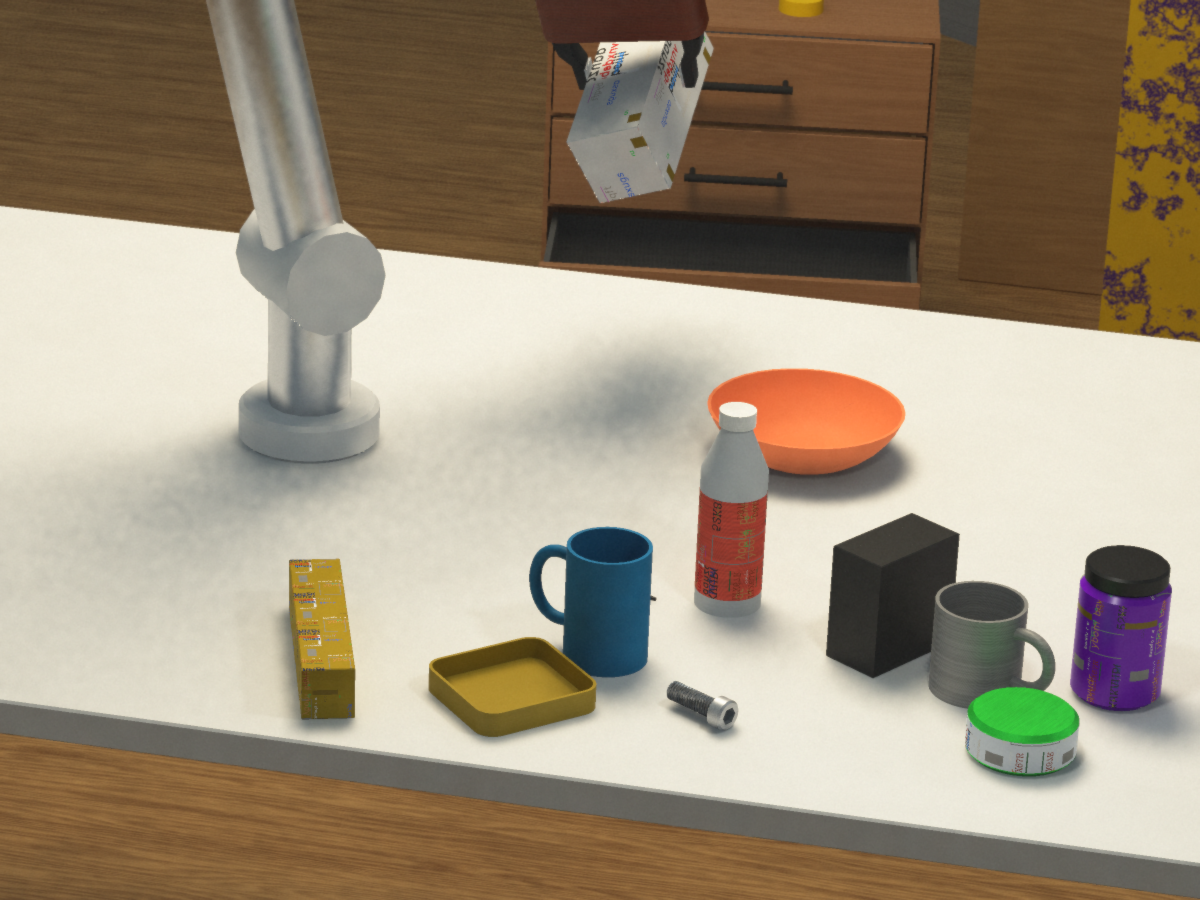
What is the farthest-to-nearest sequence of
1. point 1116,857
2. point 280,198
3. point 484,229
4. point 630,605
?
point 484,229 → point 280,198 → point 630,605 → point 1116,857

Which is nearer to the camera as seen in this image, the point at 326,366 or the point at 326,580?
the point at 326,580

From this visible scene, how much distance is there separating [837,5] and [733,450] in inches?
84.98

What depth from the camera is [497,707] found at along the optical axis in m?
2.992

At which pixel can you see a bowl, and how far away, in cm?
[813, 417], 349.0 cm

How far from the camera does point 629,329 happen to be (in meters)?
3.690

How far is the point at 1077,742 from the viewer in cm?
295.3

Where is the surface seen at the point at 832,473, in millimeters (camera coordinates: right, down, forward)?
(204, 21, 3411)

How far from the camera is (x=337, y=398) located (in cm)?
340.0

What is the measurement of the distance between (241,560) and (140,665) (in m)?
0.200

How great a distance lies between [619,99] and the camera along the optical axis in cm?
342.0

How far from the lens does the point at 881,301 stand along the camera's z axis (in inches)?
196.50

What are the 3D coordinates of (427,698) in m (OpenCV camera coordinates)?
(-0.133, 0.192, 3.007)

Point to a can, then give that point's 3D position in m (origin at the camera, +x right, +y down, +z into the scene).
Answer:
(1022, 731), at (0.318, 0.212, 2.921)

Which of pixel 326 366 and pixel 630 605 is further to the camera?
pixel 326 366

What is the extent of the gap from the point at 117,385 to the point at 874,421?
686 mm

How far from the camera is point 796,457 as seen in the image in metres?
3.356

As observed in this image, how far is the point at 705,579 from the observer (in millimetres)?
3146

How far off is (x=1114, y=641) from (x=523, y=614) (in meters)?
0.481
